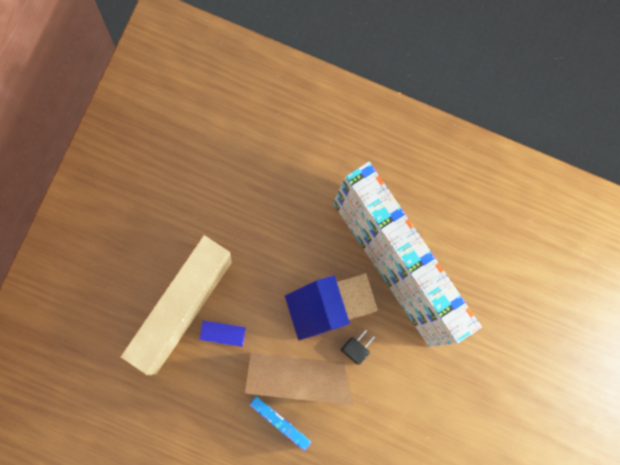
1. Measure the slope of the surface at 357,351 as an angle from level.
0°
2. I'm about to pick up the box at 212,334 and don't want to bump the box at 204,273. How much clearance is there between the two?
0.013 m
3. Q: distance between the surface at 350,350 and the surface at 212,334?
0.174 m
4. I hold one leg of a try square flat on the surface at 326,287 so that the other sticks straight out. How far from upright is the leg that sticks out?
22°
